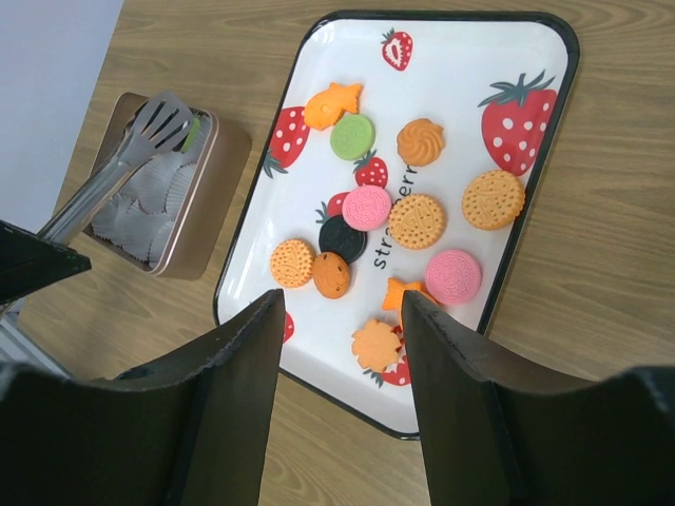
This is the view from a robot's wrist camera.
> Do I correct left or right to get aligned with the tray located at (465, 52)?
Right
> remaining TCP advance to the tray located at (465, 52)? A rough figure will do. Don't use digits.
Twenty-eight centimetres
